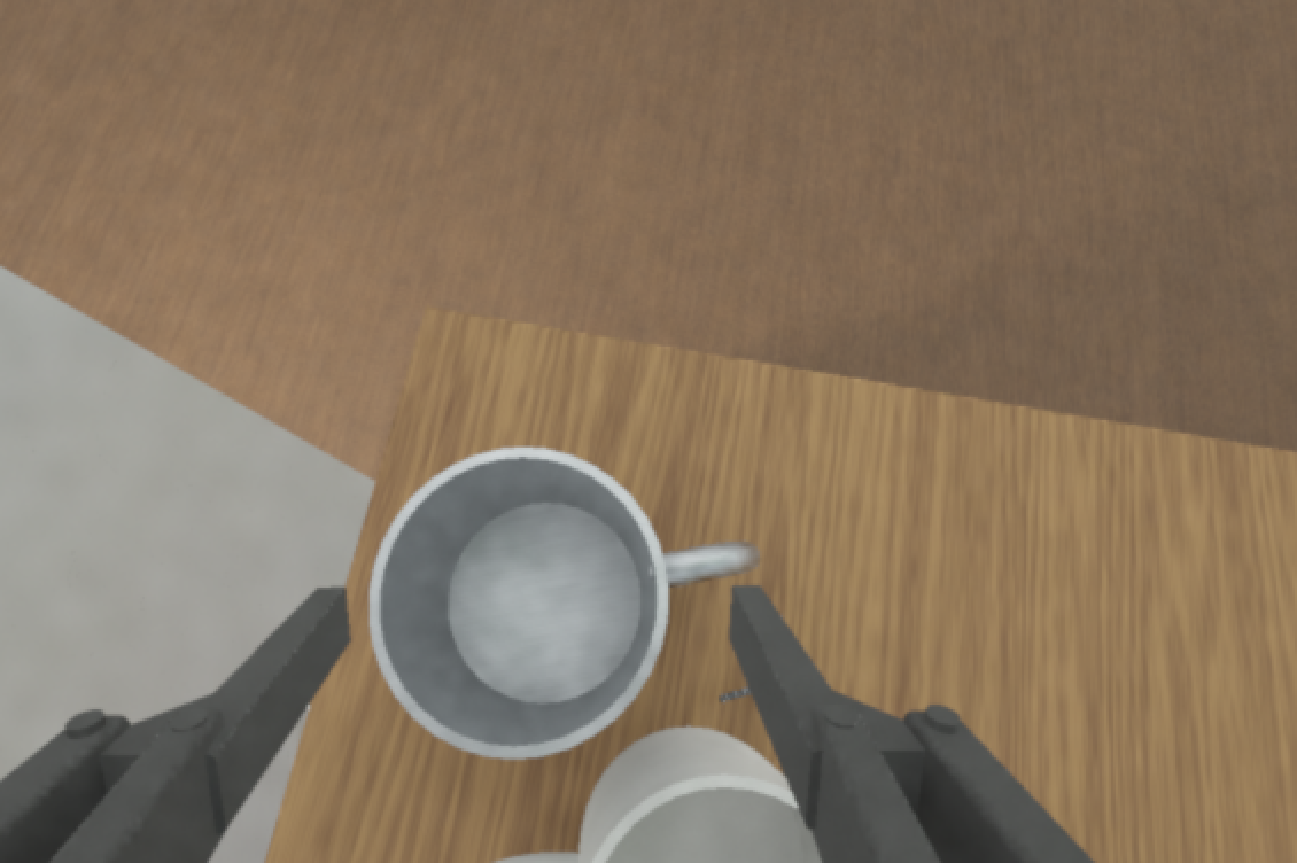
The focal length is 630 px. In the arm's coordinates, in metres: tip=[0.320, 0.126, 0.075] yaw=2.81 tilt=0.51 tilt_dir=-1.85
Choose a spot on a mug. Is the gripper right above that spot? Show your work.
Mug: pixel (526, 602)
Spot straight below the gripper: (569, 613)
Offset right in the picture ≈ -0.017 m
Offset up in the picture ≈ 0.005 m
Picture right, in the arm's axes = (cos(yaw), sin(yaw)) = (cos(2.81), sin(2.81)) = (-0.946, 0.326)
Picture up, in the arm's axes = (-sin(yaw), cos(yaw)) = (-0.326, -0.946)
Move = offset right × picture right + offset up × picture up = -0.017 × (-0.946, 0.326) + 0.005 × (-0.326, -0.946) = (0.014, -0.010) m
Target = tip + move = (0.320, 0.126) + (0.014, -0.010) = (0.334, 0.116) m
Distance to move = √(0.014² + (-0.010)²) = 0.017 m
Lined up (within 0.02 m)? 0.017 < 0.02, so yes
